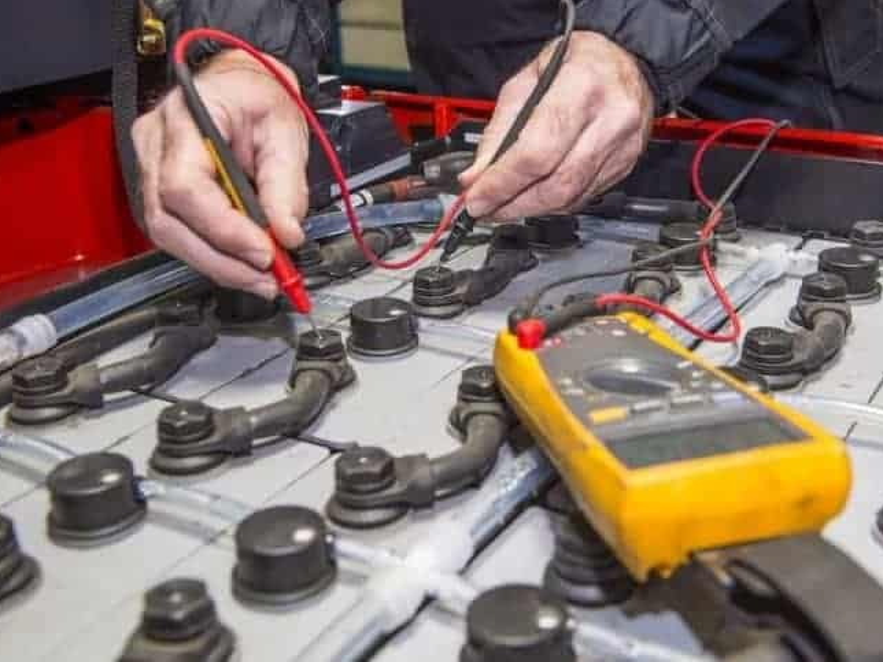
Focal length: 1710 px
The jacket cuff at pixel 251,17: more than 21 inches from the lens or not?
Yes.
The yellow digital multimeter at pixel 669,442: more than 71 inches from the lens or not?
No.
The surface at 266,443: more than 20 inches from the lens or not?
Yes.
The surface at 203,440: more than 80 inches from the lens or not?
No.
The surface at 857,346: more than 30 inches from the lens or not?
Yes.
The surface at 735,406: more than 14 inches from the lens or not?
Yes.
